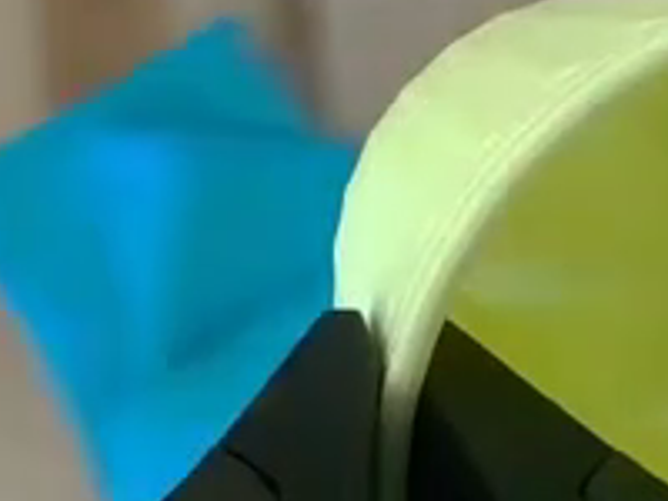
(1) What's the camera's distance to the spot at pixel 155,449? [cm] Use a full sentence.
Solution: Judging by eye, the spot at pixel 155,449 is 29.9 centimetres from the camera.
(2) Work out how far the spot at pixel 609,182 is from the camera's viewpoint. [cm] Use a full sentence.
Solution: The camera is separated from the spot at pixel 609,182 by 15.3 centimetres.
(3) The spot at pixel 365,362 and the spot at pixel 48,98: which of them is farther from the lens? Use a full sentence.
Solution: Comparing the spot at pixel 365,362 with the spot at pixel 48,98, the object at greater depth is the spot at pixel 48,98.
(4) what is distance of the spot at pixel 45,41 to the camera
[cm] Use a full sentence.
Solution: The estimated depth of the spot at pixel 45,41 from the camera is 32.4 centimetres.
